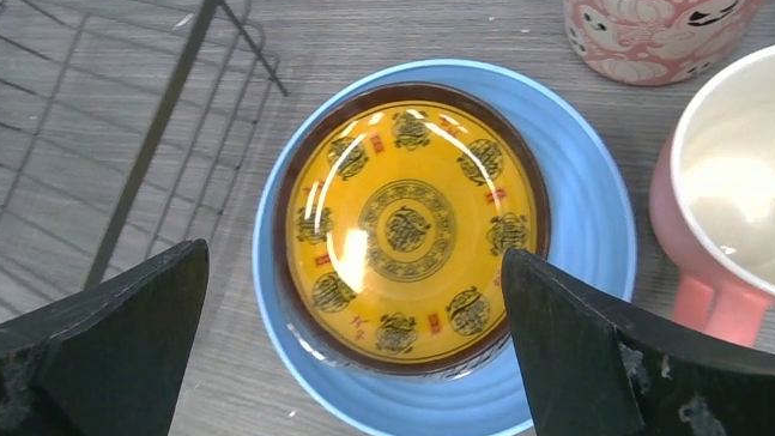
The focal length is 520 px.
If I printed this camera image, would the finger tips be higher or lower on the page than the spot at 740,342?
higher
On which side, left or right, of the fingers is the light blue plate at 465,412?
right
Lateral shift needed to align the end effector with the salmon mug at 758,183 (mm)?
186 mm right
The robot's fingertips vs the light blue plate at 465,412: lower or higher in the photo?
higher
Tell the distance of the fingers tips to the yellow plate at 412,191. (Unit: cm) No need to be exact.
14 cm
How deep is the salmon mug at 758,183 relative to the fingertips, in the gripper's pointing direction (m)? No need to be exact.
0.07 m
